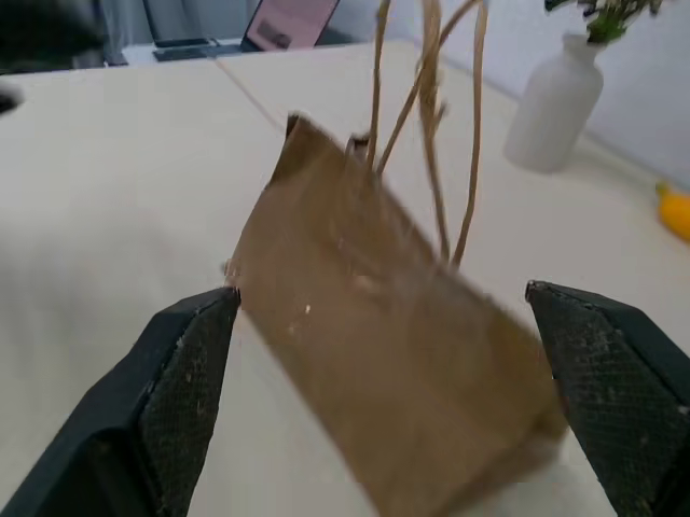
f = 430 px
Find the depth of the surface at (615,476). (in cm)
7.1 centimetres

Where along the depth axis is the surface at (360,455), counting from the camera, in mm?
231 millimetres

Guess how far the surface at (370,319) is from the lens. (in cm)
23.3 centimetres

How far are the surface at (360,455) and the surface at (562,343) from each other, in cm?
17.2 centimetres

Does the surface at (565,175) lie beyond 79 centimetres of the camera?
no

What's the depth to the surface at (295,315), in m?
0.262 metres

